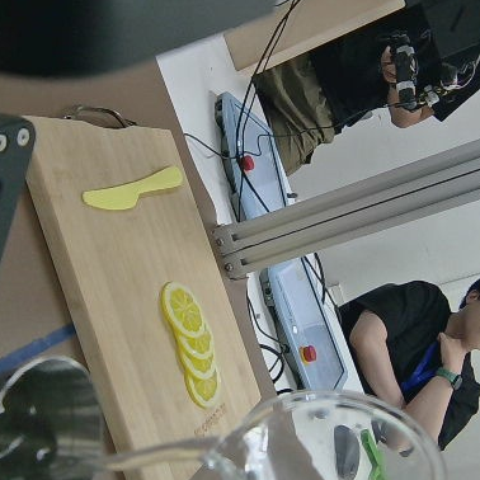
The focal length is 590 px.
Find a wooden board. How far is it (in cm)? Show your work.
Location: (116, 258)
Endpoints: (88, 124), (192, 436)
Apparent span = √((192 - 88)² + (436 - 124)²) = 329 px
True span ≈ 29.7 cm
Distance from the camera = focal length × true span / apparent span = 590 × 29.7 / 329 = 53.3 cm
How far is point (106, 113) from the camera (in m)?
0.595
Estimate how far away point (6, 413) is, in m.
0.170
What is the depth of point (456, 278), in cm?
253.8
